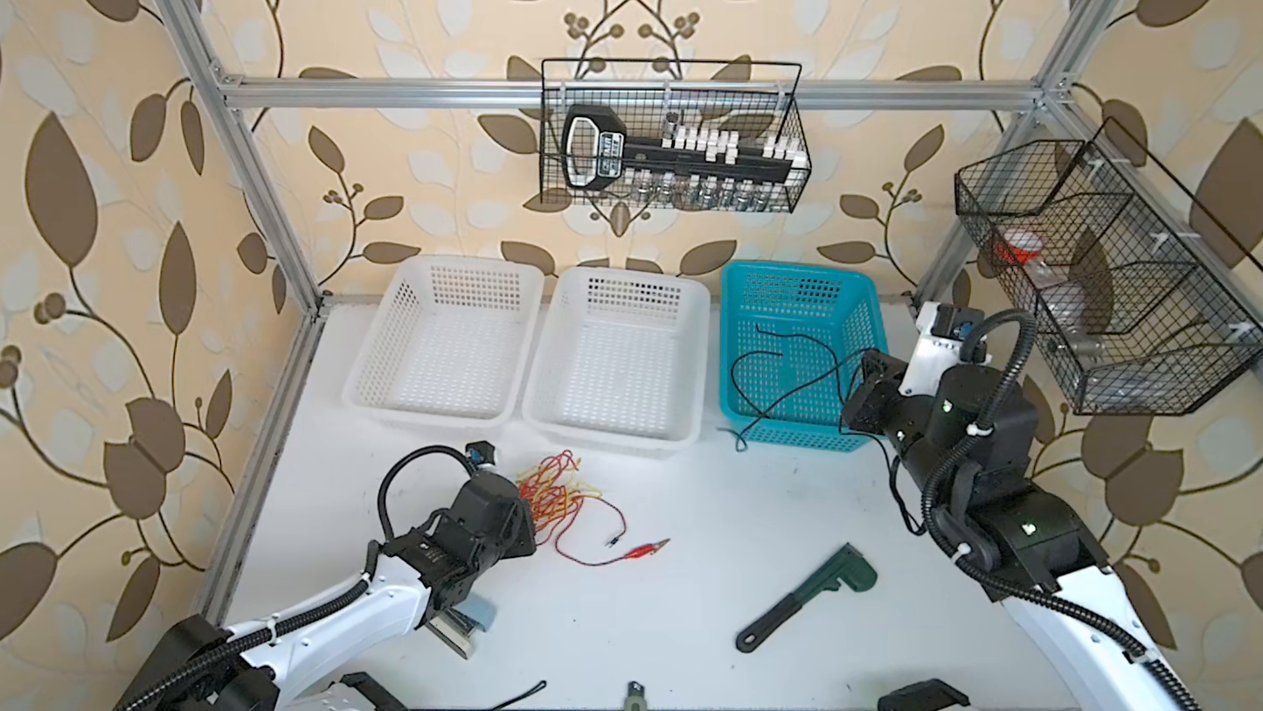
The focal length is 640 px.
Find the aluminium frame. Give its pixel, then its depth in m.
(1113, 164), 0.791 m
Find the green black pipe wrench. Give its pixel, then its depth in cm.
(849, 564), 88.4 cm
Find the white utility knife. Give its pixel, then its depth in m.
(634, 707), 0.779 m
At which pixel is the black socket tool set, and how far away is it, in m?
(599, 151), 0.855 m
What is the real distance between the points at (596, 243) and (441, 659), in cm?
71.4
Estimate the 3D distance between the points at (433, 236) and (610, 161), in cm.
42.2
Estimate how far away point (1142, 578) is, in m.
0.788
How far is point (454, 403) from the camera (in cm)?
108.1
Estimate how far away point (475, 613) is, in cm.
83.9
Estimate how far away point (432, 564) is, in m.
0.627
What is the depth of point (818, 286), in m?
1.141
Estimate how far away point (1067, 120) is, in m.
0.868
